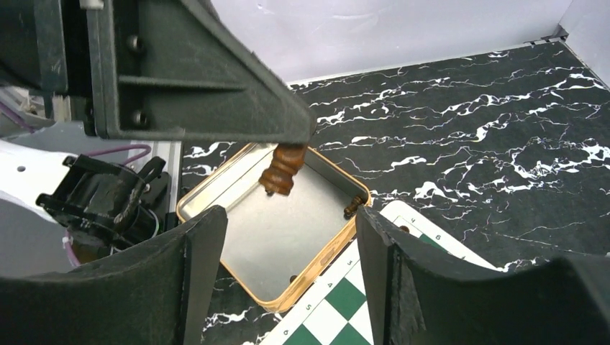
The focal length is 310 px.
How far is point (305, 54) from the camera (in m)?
0.581
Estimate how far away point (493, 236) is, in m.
0.393
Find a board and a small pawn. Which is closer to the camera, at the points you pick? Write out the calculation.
Board: at (326, 320), depth ≈ 35.7 cm
Small pawn: at (276, 181), depth ≈ 14.3 cm
Depths: 14.3 < 35.7
Closer to the camera: small pawn
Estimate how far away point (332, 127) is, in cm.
51.0
